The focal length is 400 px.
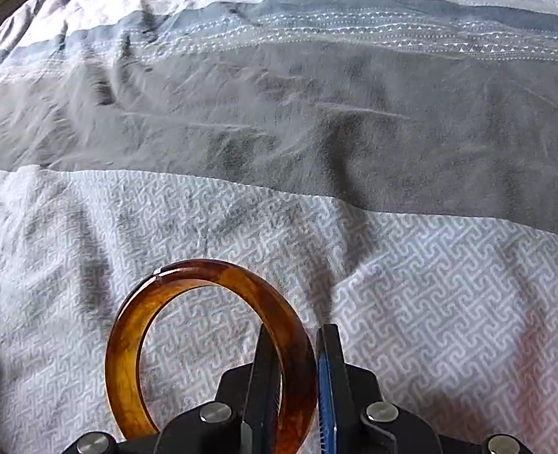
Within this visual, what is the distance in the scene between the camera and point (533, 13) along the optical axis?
261 mm

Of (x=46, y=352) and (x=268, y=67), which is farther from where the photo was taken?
(x=268, y=67)

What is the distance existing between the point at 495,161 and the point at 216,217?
141 millimetres

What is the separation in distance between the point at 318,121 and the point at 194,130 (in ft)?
0.258

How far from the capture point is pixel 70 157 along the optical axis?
266mm

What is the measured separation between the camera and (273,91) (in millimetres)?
244

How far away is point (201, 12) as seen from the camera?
379 millimetres

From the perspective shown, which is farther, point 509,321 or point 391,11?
point 391,11

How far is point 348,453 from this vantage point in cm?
6.9

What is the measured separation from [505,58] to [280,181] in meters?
0.187

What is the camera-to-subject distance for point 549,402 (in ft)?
0.358

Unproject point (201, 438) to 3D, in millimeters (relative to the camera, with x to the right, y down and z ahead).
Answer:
(-16, 42, 70)

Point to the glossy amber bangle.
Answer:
(206,349)

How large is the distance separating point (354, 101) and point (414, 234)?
10.1 cm

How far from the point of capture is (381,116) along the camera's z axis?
210mm

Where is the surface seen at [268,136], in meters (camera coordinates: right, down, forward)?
(-0.006, -0.050, 0.214)

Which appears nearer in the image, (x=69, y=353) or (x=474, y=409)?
(x=474, y=409)

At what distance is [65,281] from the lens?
192 mm
